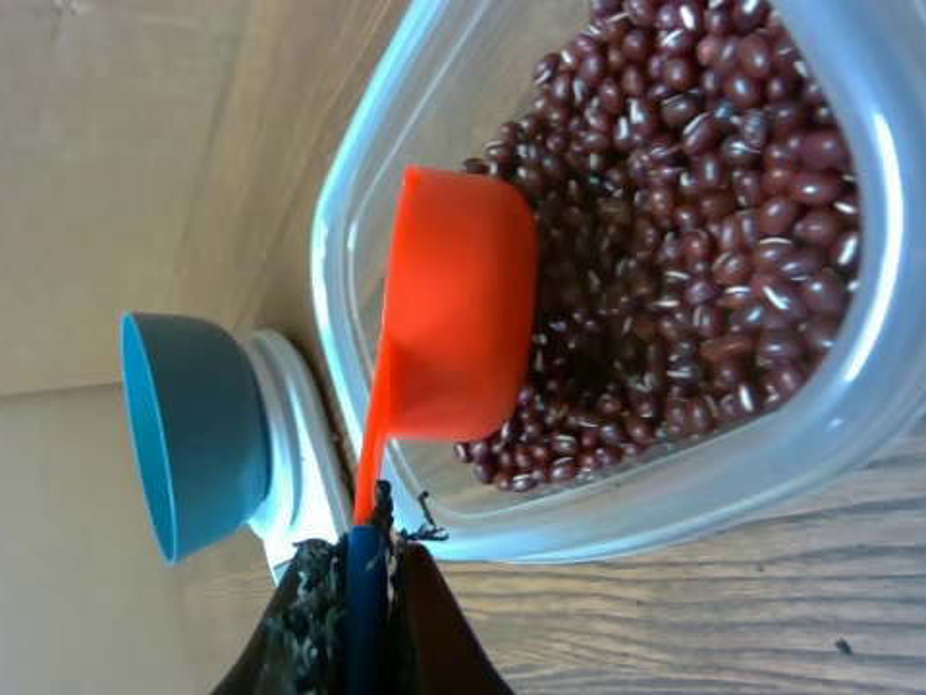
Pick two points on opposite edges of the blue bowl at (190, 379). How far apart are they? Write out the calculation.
True size ≈ 13.6 cm
Opposite edges: (179, 318), (217, 538)
Apparent size = √((217 − 179)² + (538 − 318)²) = 223 px
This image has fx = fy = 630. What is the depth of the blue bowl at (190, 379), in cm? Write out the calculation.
Distance from the camera = focal length × true size / apparent size = 630 × 13.6 / 223 = 38.4 cm
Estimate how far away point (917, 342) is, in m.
0.07
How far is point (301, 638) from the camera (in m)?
0.06
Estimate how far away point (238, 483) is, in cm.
37.2
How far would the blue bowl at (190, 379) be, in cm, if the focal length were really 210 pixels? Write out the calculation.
Distance from the camera = focal length × true size / apparent size = 210 × 13.6 / 223 = 12.8 cm
